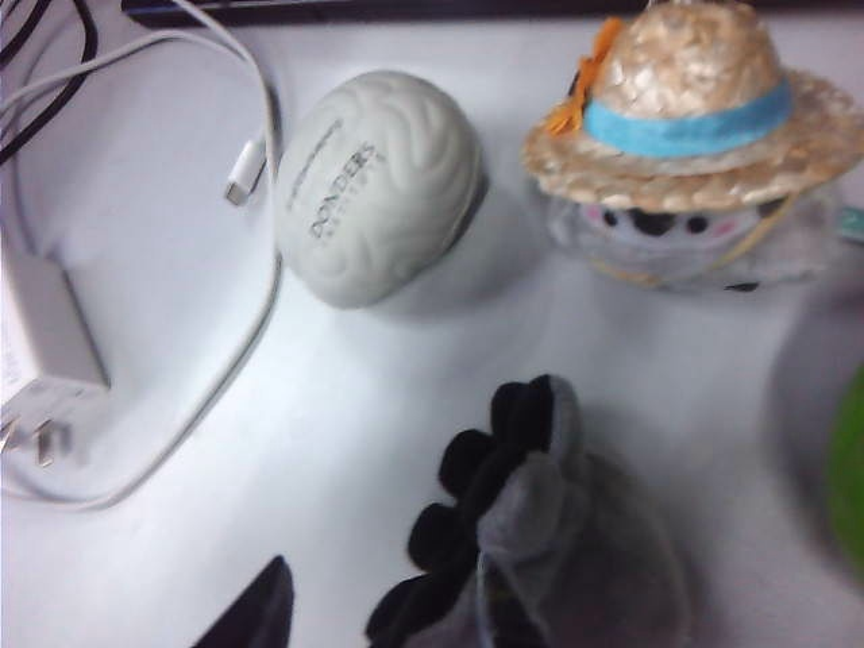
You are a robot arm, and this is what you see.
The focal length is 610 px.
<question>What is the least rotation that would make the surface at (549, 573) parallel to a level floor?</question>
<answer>61°</answer>
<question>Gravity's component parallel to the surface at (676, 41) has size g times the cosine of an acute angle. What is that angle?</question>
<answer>79°</answer>
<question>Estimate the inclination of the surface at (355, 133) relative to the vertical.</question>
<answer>85°</answer>
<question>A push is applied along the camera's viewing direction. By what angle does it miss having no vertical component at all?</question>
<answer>64°</answer>
